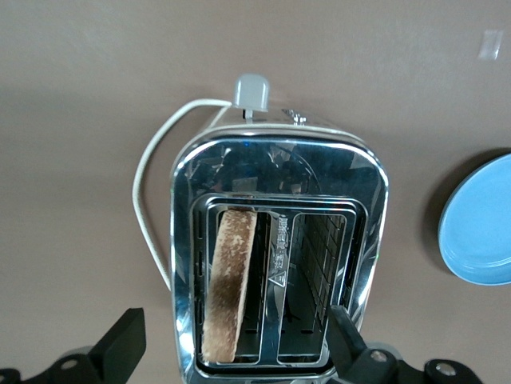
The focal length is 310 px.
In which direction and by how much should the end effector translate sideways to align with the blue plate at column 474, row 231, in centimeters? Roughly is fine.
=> 31 cm to the right
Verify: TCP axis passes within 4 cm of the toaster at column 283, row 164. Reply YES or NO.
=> NO
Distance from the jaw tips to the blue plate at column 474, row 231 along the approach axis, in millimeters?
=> 264 mm
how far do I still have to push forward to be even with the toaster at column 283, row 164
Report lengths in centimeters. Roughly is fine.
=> 4 cm
